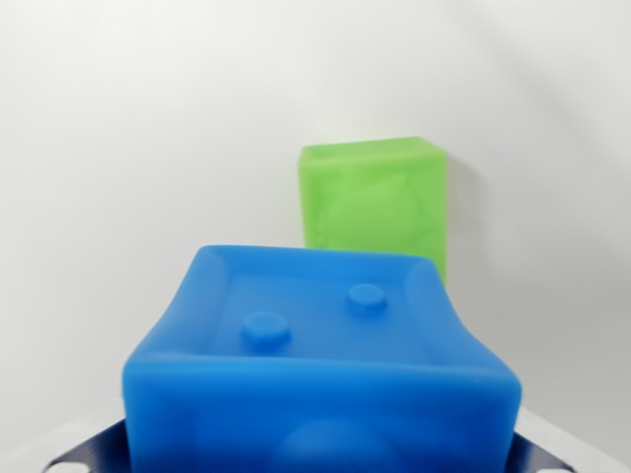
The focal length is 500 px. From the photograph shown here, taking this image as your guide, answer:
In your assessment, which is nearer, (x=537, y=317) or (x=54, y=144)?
(x=54, y=144)

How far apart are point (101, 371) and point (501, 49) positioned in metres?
0.247

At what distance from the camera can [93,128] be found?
0.226 m

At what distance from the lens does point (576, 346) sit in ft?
0.839

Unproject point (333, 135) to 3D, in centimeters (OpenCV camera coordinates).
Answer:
(0.5, -4.7, 22.7)

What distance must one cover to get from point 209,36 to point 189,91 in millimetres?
24

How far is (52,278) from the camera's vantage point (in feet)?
0.804

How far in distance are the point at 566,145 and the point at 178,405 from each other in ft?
0.701

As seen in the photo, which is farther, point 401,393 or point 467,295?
point 467,295

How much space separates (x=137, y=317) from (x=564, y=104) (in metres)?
0.225

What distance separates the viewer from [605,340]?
0.836 feet

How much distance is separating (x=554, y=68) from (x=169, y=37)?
16.8cm

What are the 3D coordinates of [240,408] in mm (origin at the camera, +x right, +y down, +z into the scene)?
(-12, 25, 75)

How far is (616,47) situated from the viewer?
0.217 meters

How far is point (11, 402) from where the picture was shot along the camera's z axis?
0.264m

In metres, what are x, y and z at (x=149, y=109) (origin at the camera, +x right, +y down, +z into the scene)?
(-0.078, -0.057, 0.224)

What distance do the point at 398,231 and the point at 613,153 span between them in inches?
4.65

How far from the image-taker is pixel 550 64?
21.9cm

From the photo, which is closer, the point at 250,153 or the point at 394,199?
the point at 394,199

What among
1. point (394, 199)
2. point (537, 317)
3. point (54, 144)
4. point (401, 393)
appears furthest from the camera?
point (537, 317)

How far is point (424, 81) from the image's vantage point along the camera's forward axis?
22.1 cm

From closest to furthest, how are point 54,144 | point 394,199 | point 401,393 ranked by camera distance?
point 401,393, point 394,199, point 54,144

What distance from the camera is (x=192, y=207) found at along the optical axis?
0.236m
